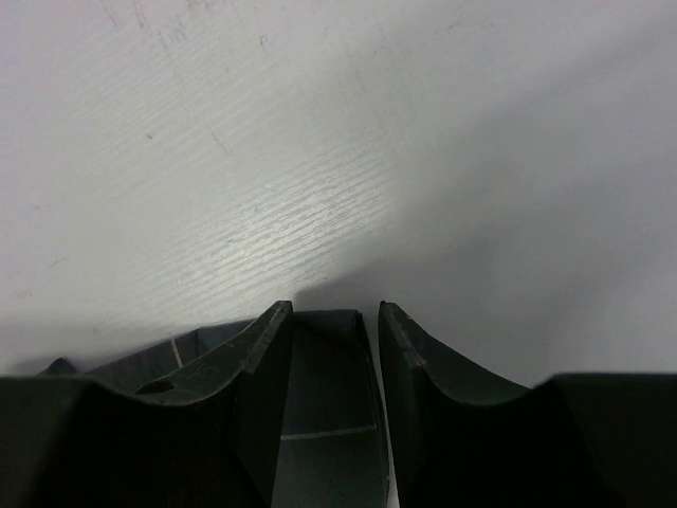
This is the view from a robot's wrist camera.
> What's the z-distance of the point at column 326, row 309 from the camera?
0.150 m
> Need depth of the point at column 462, row 239 from the camera.
0.140 m
> Distance of the point at column 85, row 216 from camera < 0.1 m?
No
> Distance of the point at column 287, row 40 relative to the point at column 176, row 93?
0.045 m
> Checking: how far is the point at column 462, row 239 from the point at column 85, row 216?
0.145 m
